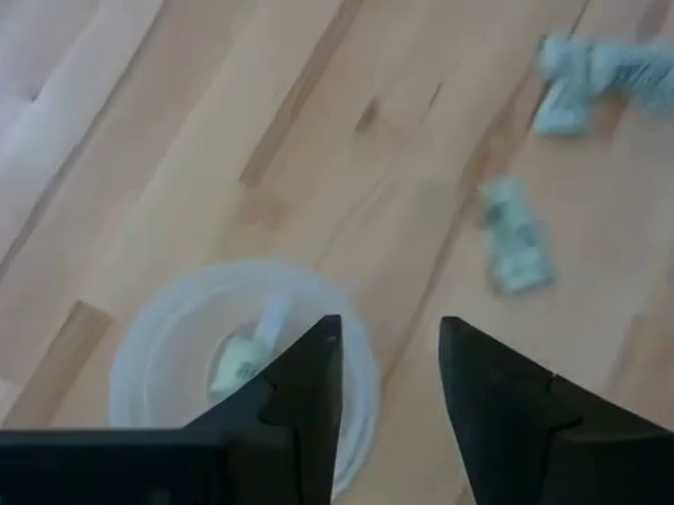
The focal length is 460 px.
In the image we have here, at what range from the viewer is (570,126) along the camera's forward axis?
0.25 metres

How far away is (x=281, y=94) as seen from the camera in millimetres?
262

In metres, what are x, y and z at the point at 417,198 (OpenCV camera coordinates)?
(0.044, -0.029, 0.246)

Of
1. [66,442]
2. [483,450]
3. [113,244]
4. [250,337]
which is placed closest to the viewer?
[66,442]

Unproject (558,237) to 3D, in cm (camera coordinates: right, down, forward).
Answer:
(11.8, -0.8, 23.8)

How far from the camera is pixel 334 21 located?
0.27 meters

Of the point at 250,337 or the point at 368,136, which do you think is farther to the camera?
the point at 368,136

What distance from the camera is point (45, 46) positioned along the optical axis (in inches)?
10.85

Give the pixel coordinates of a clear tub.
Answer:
(172, 358)

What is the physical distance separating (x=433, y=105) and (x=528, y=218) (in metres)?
0.08

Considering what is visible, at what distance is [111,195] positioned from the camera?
0.26 m

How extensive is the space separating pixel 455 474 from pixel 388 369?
0.196ft

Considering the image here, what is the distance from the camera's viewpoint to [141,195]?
25.4cm

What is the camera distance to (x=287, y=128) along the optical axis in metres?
0.26

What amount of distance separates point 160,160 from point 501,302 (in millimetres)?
202

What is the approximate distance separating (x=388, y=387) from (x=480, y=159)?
133mm

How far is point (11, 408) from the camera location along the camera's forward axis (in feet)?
0.77

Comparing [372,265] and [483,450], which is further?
[372,265]
